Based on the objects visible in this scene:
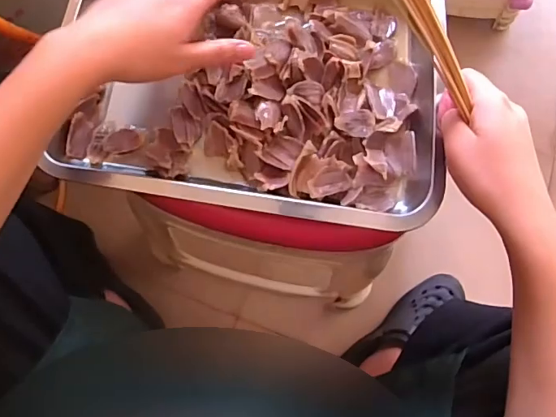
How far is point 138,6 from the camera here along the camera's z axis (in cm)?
33.4

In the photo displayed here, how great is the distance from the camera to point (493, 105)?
1.099ft

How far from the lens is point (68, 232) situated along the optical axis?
0.634 m

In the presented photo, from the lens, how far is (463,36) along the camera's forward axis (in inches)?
38.32
